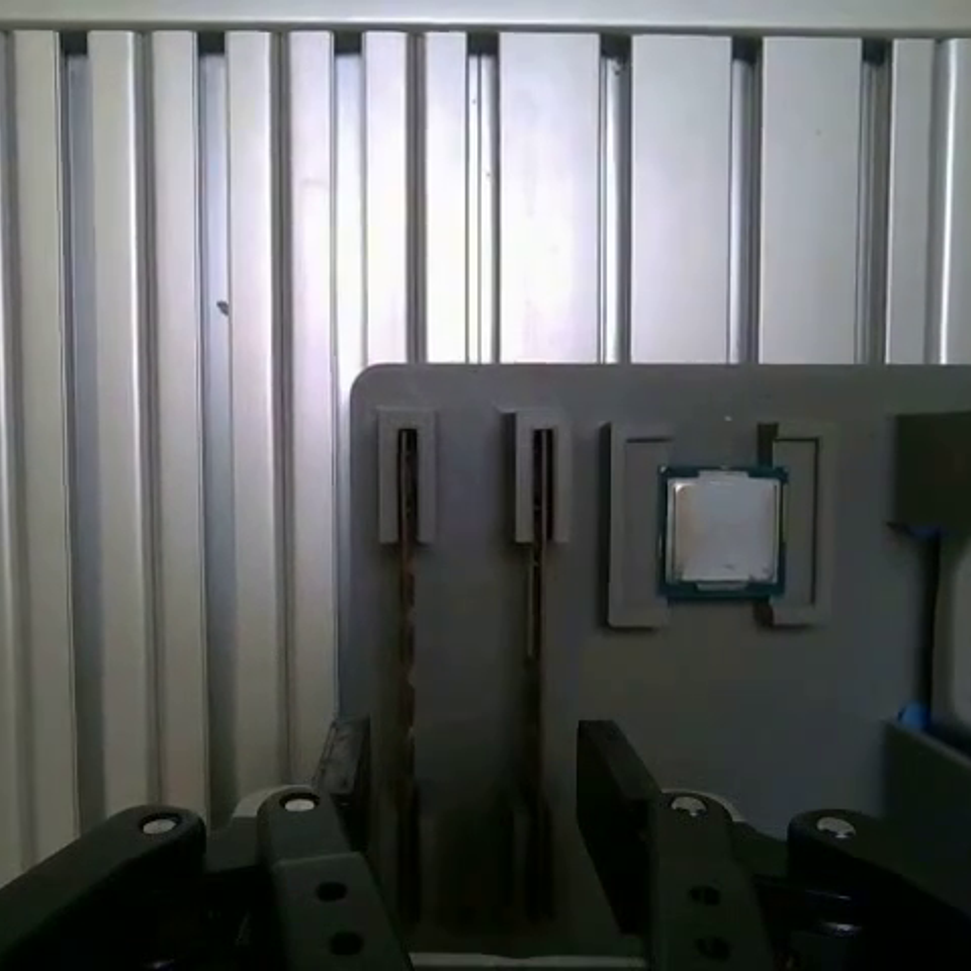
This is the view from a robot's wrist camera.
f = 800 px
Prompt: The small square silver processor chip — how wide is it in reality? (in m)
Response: 0.033 metres

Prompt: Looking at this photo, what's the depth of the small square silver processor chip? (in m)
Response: 0.223 metres

